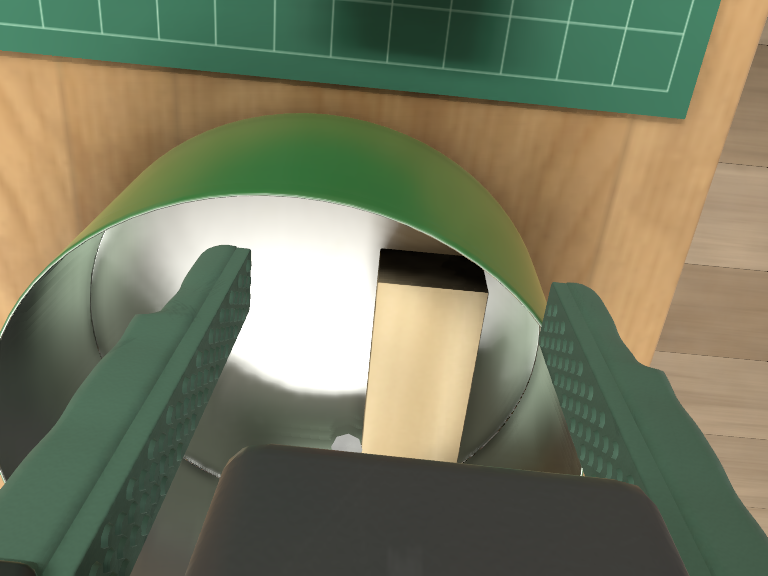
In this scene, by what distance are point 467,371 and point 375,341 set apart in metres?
0.038

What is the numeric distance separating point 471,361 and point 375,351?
0.037m

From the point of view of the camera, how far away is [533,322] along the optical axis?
29.4 cm

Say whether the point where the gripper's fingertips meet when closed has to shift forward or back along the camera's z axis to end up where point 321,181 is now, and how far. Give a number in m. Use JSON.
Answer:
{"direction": "forward", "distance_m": 0.026}

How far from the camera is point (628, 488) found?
50 mm

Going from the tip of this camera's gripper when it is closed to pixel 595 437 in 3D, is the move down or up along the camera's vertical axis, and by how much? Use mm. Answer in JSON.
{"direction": "down", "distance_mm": 24}

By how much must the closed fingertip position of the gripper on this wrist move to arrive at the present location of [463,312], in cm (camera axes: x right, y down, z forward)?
(2.6, 0.7, 9.0)

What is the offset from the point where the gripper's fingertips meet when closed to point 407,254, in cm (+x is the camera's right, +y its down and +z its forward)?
(0.6, -1.5, 10.8)

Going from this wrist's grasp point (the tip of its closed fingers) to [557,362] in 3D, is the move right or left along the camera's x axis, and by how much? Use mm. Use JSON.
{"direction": "right", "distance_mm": 34}

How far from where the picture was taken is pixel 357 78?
0.249 m

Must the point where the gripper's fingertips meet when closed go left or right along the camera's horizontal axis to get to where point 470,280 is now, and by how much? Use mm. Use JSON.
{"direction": "right", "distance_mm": 29}

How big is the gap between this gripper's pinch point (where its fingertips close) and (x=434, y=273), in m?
0.097

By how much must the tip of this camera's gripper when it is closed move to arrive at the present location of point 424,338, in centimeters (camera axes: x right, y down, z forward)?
(1.2, 1.7, 9.6)

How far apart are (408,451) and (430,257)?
0.083m

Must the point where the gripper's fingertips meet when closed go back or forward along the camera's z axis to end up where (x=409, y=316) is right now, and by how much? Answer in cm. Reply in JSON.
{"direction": "forward", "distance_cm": 9.2}

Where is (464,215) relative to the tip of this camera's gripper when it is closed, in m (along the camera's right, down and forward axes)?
(0.022, -0.025, 0.048)

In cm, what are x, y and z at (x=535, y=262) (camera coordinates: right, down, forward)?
(6.2, -1.0, 28.5)

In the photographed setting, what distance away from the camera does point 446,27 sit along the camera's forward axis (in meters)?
0.240

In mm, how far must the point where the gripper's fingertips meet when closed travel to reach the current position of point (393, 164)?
69

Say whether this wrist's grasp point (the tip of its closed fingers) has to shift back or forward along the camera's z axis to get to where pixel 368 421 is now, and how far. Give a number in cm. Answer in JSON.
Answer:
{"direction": "forward", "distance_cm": 11.6}
